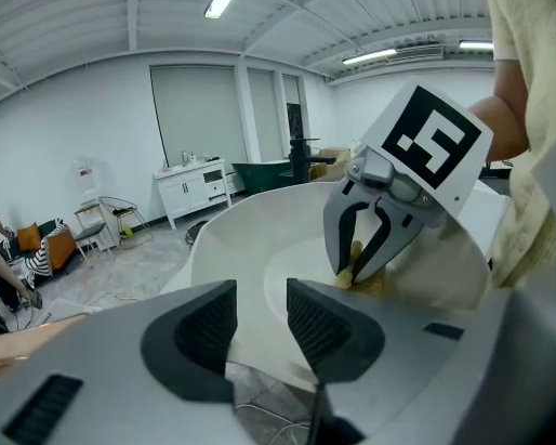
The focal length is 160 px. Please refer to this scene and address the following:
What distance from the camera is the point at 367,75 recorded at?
298.7 cm

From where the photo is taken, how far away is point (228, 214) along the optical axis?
0.743 feet

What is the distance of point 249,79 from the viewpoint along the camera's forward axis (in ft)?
8.336

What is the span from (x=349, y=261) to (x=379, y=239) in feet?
0.157

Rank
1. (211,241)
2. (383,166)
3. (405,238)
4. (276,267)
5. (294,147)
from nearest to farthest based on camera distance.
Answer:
(383,166)
(405,238)
(211,241)
(276,267)
(294,147)

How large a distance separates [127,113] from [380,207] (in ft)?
9.950

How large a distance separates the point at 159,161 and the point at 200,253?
2743 millimetres

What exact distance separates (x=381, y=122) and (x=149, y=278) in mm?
1834

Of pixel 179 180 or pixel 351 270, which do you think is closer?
pixel 351 270

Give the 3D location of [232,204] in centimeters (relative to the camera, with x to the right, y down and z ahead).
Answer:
(-77.3, -30.5, 266.7)

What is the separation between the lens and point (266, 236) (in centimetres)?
26.8

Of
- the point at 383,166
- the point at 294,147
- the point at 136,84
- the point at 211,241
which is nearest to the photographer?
the point at 383,166

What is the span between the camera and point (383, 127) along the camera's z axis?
0.338 ft

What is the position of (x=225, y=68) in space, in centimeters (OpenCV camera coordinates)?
(-91.9, -287.6, 217.7)

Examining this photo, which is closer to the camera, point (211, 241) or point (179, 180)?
point (211, 241)

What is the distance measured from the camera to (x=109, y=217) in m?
1.594

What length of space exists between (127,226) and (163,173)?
1.153 m

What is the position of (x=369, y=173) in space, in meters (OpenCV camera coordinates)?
(0.075, -0.038, 0.123)

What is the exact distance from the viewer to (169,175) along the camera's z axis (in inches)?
70.79

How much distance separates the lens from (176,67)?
1.670 m

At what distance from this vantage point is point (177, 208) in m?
2.009

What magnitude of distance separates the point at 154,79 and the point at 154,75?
0.080 metres

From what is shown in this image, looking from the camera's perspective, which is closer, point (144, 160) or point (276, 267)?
point (276, 267)
